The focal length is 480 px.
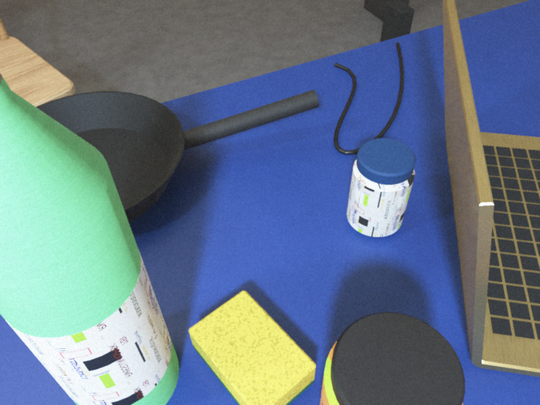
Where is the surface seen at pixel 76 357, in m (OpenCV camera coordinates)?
(-0.119, 0.096, 0.296)

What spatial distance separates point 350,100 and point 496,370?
1.320ft

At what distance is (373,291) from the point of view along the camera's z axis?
47.3 cm

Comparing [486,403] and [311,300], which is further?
[311,300]

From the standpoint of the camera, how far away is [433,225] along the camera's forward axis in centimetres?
53.0

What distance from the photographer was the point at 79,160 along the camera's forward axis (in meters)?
0.24

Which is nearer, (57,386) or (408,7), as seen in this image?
(57,386)

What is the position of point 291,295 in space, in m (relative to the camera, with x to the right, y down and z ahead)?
(0.022, 0.092, 0.472)

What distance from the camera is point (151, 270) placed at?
1.627ft

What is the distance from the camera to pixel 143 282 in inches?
12.36

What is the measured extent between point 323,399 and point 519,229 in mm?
313

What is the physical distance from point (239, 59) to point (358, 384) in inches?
83.22

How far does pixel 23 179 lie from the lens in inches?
8.43

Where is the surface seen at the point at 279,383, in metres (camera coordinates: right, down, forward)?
(0.008, 0.143, 0.379)

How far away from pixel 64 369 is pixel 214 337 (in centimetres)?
13.1

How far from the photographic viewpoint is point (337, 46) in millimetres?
2307

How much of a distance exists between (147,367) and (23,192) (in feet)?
0.60

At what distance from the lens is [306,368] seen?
0.39 metres

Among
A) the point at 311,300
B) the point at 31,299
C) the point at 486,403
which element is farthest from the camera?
the point at 311,300

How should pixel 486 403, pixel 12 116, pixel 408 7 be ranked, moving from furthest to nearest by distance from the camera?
1. pixel 408 7
2. pixel 486 403
3. pixel 12 116

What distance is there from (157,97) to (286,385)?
1.84m

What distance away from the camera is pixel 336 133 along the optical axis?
632 mm

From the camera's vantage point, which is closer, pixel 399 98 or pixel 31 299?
pixel 31 299
